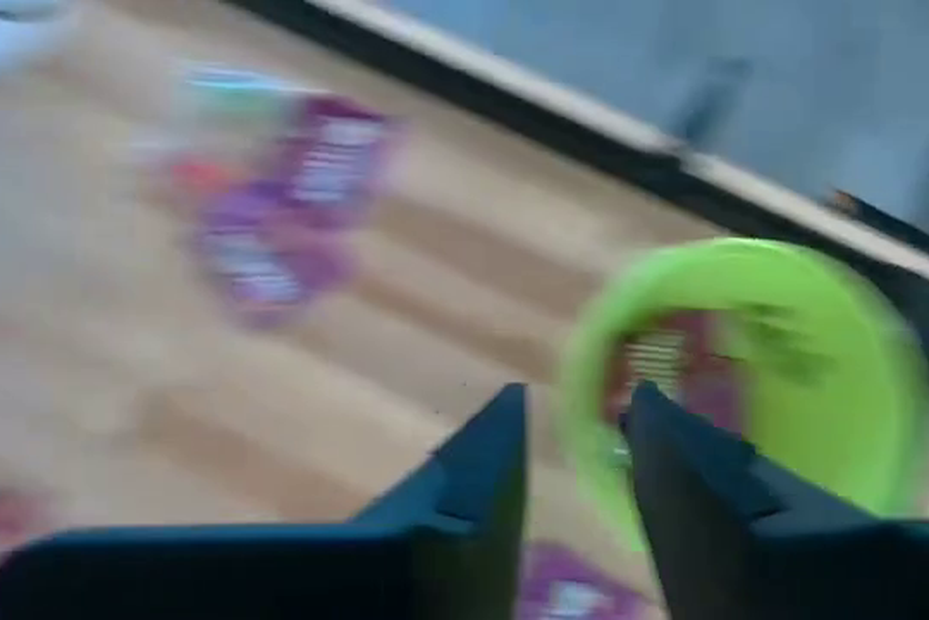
open gripper how much for the magenta-purple candy packet at pixel 332,161? In cm, please. Reply in plain English.
Side to side, the width of the magenta-purple candy packet at pixel 332,161 is about 6.8 centimetres.
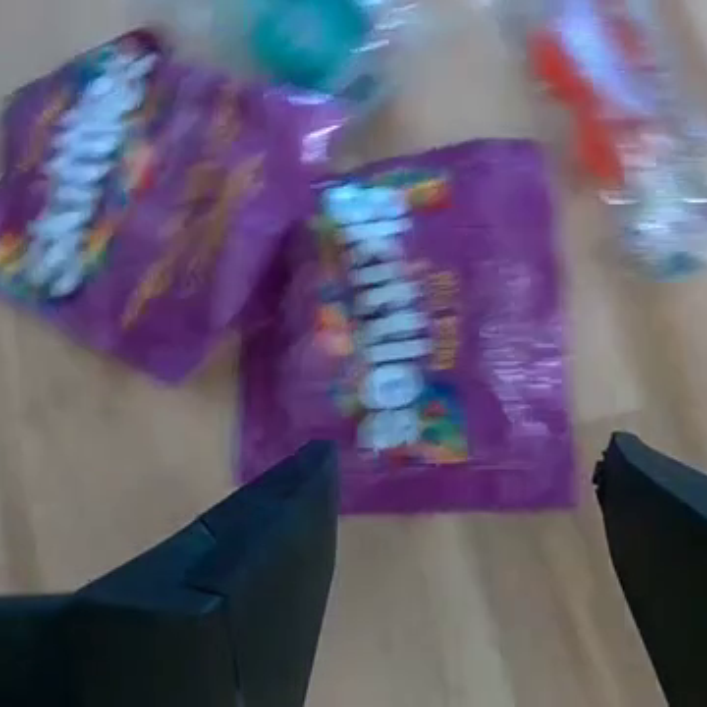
open gripper how much for the magenta packet at pixel 401,364? In cm, please. Reply in plain English.
Side to side, the width of the magenta packet at pixel 401,364 is about 6.9 centimetres.
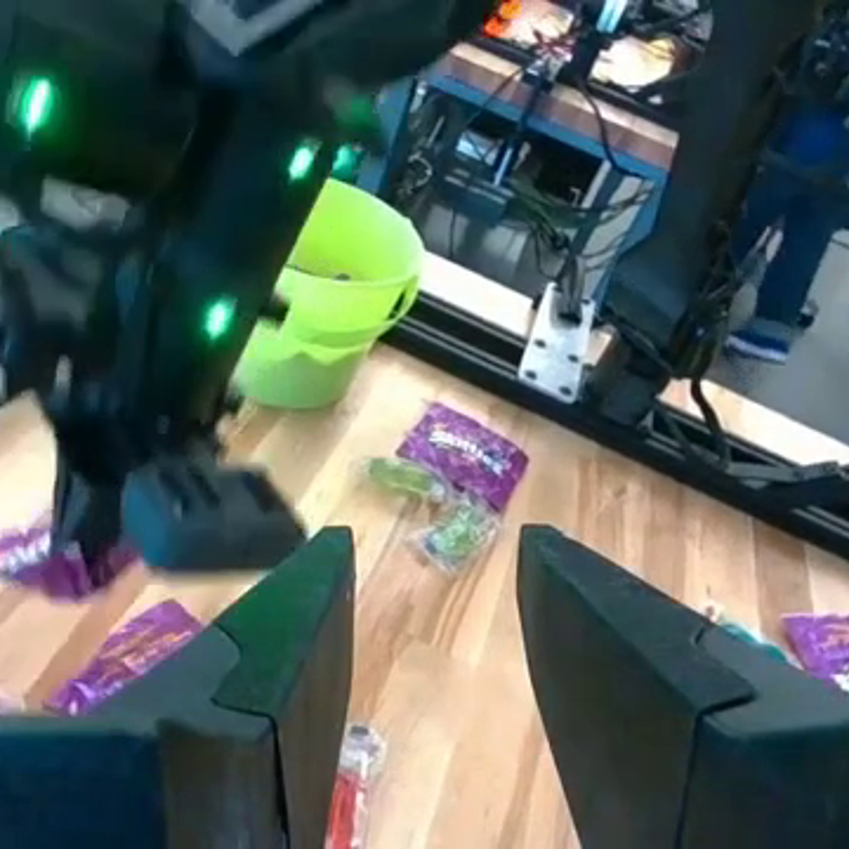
open gripper how much for the magenta-purple packet at pixel 451,444? In cm, please. Reply in plain English.
Side to side, the width of the magenta-purple packet at pixel 451,444 is about 8.2 centimetres.
